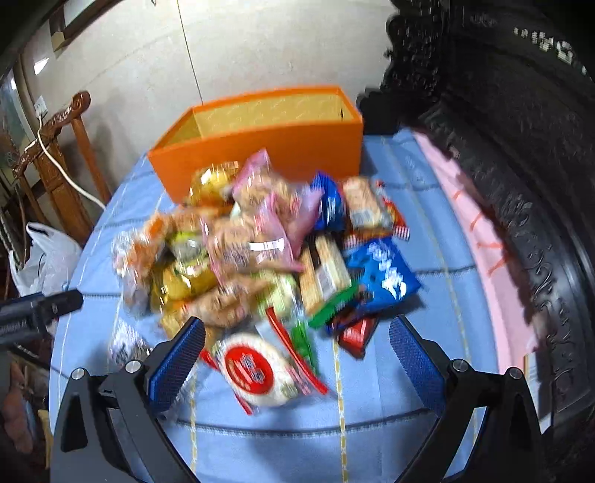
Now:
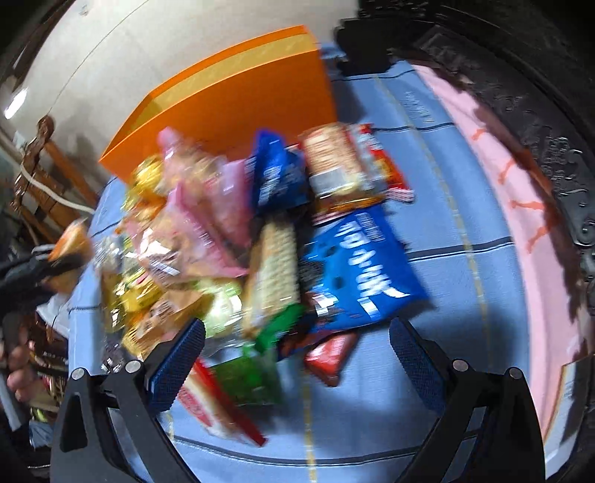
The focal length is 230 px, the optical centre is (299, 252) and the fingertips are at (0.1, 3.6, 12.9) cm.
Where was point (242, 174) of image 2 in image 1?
[317, 200]
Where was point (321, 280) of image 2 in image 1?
[362, 277]
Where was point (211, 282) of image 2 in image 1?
[272, 274]
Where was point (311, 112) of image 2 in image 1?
[344, 163]
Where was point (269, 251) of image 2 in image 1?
[327, 255]
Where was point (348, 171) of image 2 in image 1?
[373, 213]
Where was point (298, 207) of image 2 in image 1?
[337, 231]
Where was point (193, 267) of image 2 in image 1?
[269, 260]
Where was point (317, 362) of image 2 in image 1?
[349, 339]
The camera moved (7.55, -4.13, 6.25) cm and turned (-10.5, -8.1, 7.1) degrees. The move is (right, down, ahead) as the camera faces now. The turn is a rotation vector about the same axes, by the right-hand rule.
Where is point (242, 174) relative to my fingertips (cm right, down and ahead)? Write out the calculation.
Match in image 1: (317, 200)
Lens distortion: small
Without the rotation = (317, 200) rotated by (10.5, 8.1, -7.1) degrees = (343, 148)
Disparity in x = 343 - 242 = 101 px
Pixels from centre = 343 - 299 = 44 px
Depth = (focal length * move right - pixels from centre * move ahead) / disparity = (230 * 7.55 - 44 * 6.25) / 101 = (1736.5 - 275) / 101 = 1461.5 / 101 = 14.5 cm
Right of the camera ~ -3.8 cm
Down from the camera ~ -5.2 cm
From the fingertips = (right, down, depth) - fingertips = (-3.8, -5.2, 14.5) - (0.1, 3.6, 12.9) = (-3.9, -8.8, 1.6) cm
Between the fingers? no
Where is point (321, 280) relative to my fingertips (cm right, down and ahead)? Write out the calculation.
Match in image 1: (362, 277)
Lens distortion: small
Without the rotation = (362, 277) rotated by (10.5, 8.1, -7.1) degrees = (399, 224)
Disparity in x = 399 - 321 = 78 px
Pixels from centre = 399 - 299 = 100 px
Depth = (focal length * move right - pixels from centre * move ahead) / disparity = (230 * 7.55 - 100 * 6.25) / 78 = (1736.5 - 625) / 78 = 1111.5 / 78 = 14.2 cm
Right of the camera = (x - centre x) * depth / focal length = (321 - 299) * 14.2 / 230 = 1.4 cm
Down from the camera = (y - centre y) * depth / focal length = (280 - 252) * 14.2 / 230 = 1.7 cm
From the fingertips = (right, down, depth) - fingertips = (1.4, 1.7, 14.2) - (0.1, 3.6, 12.9) = (1.3, -1.9, 1.3) cm
Between the fingers? no
